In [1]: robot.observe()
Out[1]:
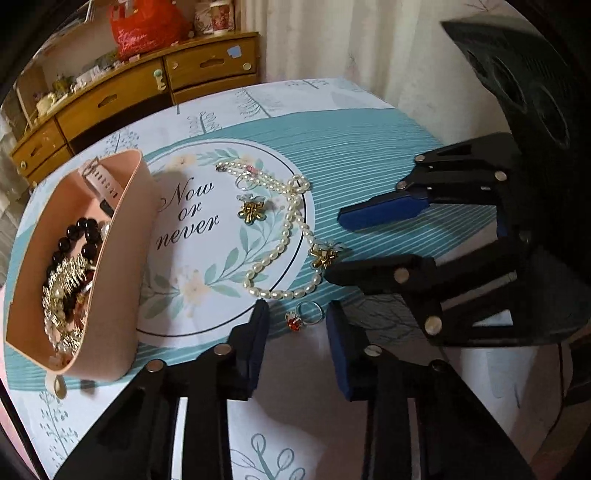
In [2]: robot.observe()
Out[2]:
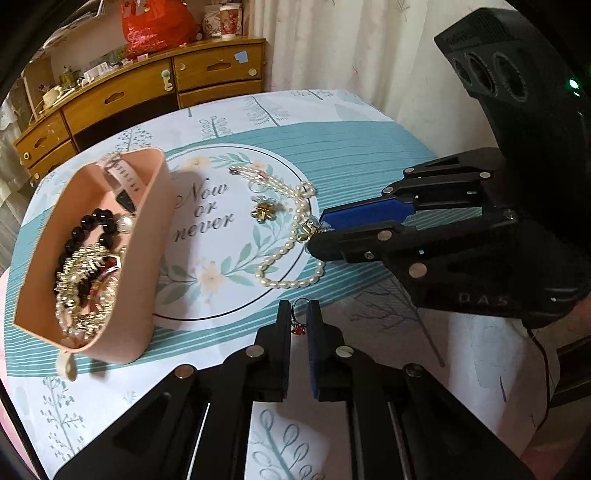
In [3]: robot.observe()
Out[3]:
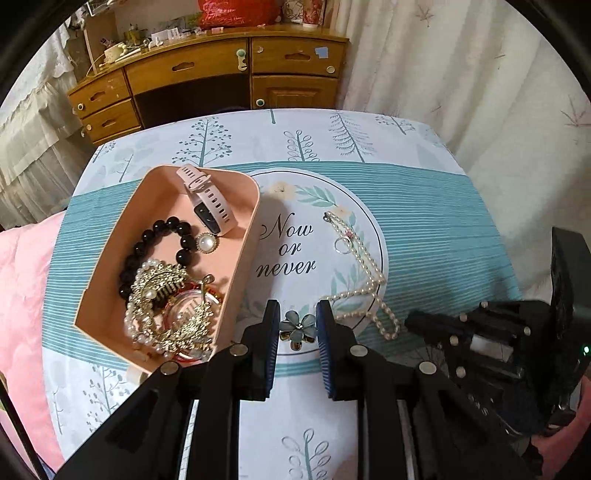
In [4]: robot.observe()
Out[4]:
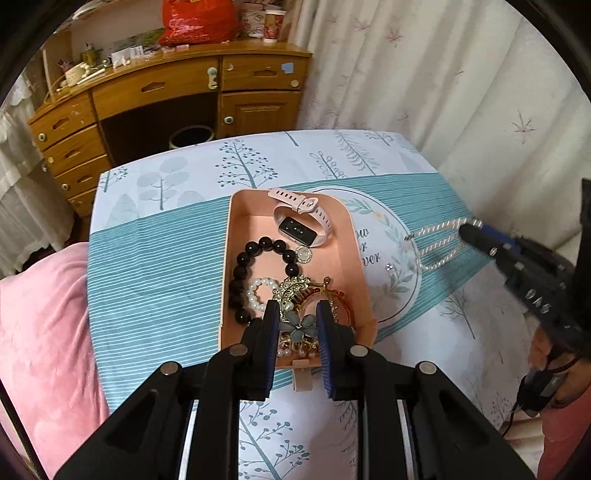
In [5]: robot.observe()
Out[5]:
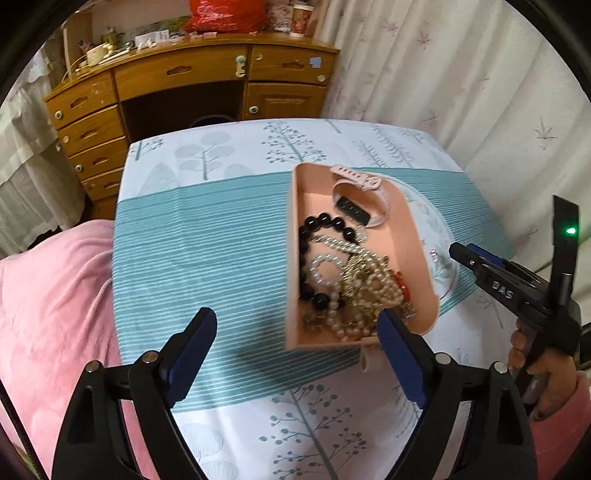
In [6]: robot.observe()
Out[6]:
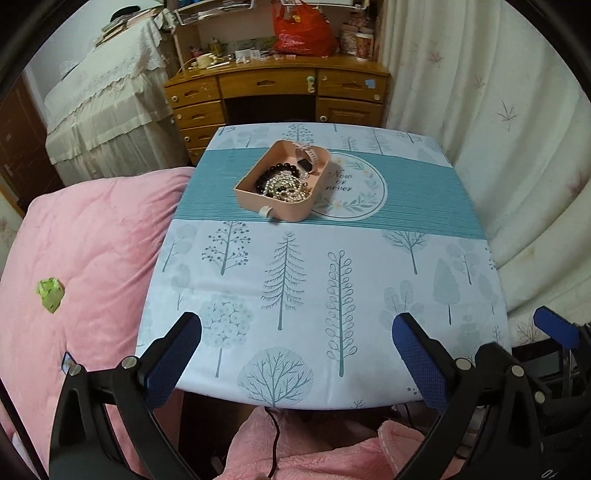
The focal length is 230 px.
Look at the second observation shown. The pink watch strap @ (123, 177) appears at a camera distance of 13.5cm.
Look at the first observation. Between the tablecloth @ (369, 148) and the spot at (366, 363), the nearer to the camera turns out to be the spot at (366, 363).
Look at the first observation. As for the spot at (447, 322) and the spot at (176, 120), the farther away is the spot at (176, 120).
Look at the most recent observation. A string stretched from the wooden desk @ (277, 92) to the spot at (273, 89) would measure 2.6cm.
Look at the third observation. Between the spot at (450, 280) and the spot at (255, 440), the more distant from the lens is the spot at (450, 280).
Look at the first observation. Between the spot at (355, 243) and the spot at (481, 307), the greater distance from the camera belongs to the spot at (355, 243).
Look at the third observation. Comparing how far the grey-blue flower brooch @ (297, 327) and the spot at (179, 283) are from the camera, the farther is the spot at (179, 283).
